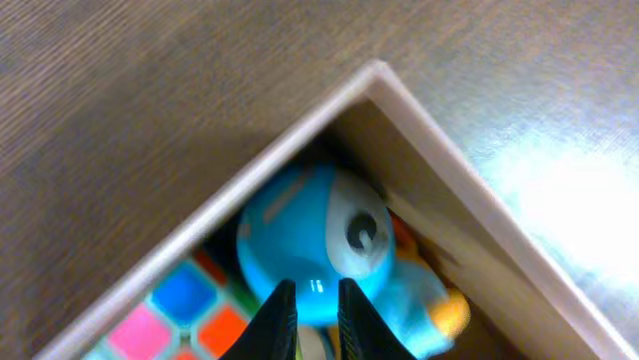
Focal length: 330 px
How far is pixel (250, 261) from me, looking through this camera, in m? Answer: about 0.10m
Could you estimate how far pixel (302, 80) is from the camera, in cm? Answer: about 17cm
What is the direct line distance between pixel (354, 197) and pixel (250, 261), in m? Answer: about 0.04m
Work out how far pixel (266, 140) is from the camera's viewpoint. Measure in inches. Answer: about 6in
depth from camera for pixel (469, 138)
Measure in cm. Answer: about 18cm
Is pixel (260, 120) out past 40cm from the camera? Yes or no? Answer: no
